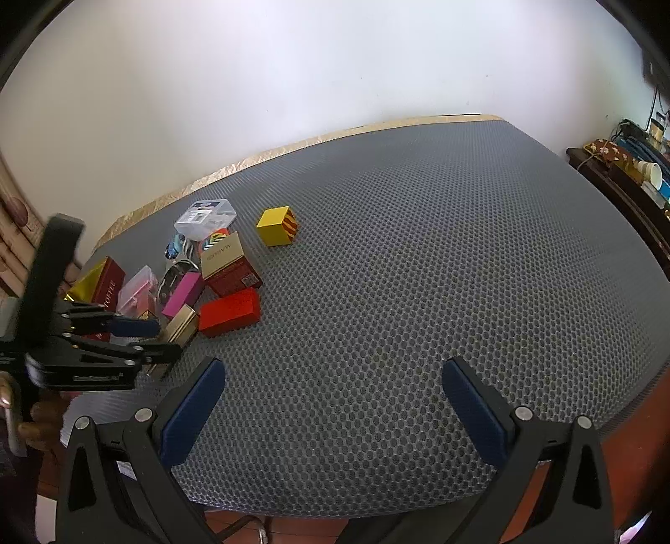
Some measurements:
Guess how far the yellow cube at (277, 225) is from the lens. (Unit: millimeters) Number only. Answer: 264
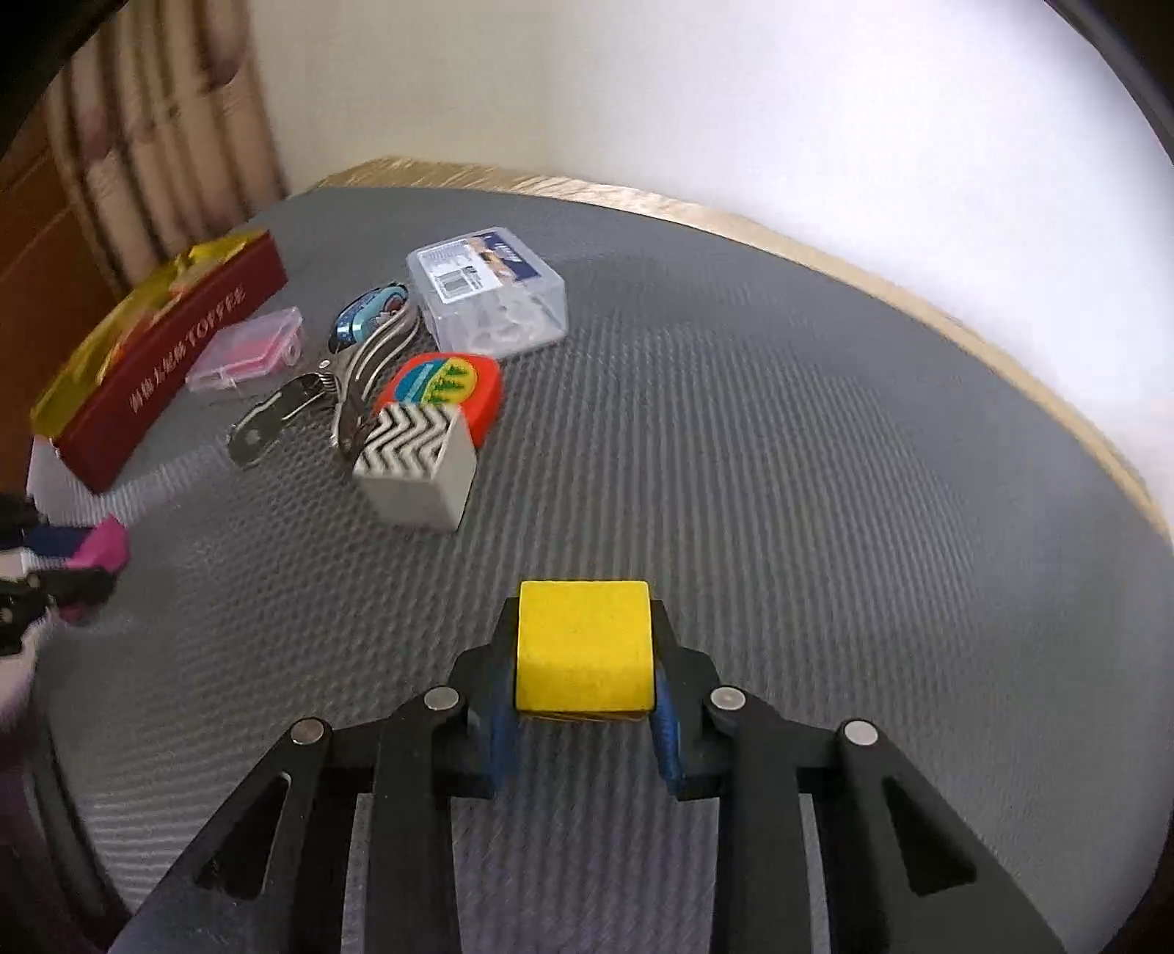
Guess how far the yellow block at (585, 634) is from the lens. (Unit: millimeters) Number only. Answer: 98
